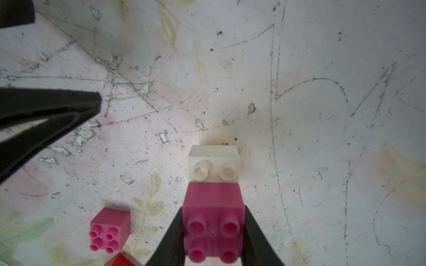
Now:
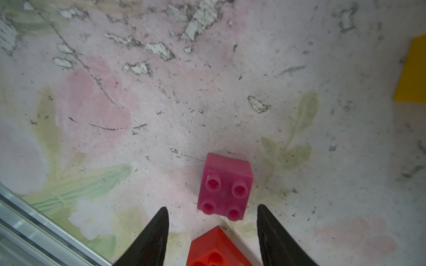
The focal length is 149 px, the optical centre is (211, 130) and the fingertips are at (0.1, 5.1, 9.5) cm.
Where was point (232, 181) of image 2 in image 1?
[106, 230]
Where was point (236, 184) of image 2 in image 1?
[106, 233]
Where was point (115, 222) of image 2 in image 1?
[47, 256]
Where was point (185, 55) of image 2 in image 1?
[78, 153]
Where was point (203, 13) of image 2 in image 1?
[84, 132]
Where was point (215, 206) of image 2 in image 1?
[97, 245]
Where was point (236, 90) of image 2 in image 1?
[112, 172]
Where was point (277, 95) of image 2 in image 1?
[137, 174]
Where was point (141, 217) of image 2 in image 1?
[66, 251]
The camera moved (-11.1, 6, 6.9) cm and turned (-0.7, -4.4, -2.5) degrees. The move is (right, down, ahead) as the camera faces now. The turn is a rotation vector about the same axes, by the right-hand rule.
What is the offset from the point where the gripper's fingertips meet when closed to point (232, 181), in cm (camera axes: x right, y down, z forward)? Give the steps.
Same point in image 1: (106, 230)
Lens distortion: small
With the camera's turn undone = (106, 230) rotated by (0.7, 4.4, 2.5) degrees = (119, 218)
Shift in x = 119 - 232 = -113 px
Pixels from centre = 119 - 211 = -92 px
Depth = (focal length × move right - pixels from centre × move ahead) / shift = (149 × (-11.1) - (-92) × 6.9) / (-113) = (-1653.9 - (-634.8)) / (-113) = -1019.1 / (-113) = 9.0 cm
Right of the camera ≈ 1.3 cm
Down from the camera ≈ 2.9 cm
Offset = (right, down, depth) - fingertips = (1.3, 2.9, 9.0) - (0.1, 5.1, 9.5) = (1.2, -2.2, -0.5) cm
Would closing now pinch that exact spot? no
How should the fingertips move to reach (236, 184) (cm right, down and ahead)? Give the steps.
Same point in image 1: (106, 233)
Lens distortion: small
With the camera's turn undone = (106, 233) rotated by (0.7, 4.4, 2.5) degrees = (119, 221)
Shift in x = 119 - 236 = -117 px
Pixels from centre = 119 - 211 = -92 px
Depth = (focal length × move right - pixels from centre × move ahead) / shift = (149 × (-11.1) - (-92) × 6.9) / (-117) = (-1653.9 - (-634.8)) / (-117) = -1019.1 / (-117) = 8.7 cm
Right of the camera ≈ 1.5 cm
Down from the camera ≈ 3.0 cm
Offset = (right, down, depth) - fingertips = (1.5, 3.0, 8.7) - (0.1, 5.1, 9.5) = (1.4, -2.1, -0.8) cm
Would closing now pinch that exact spot? no
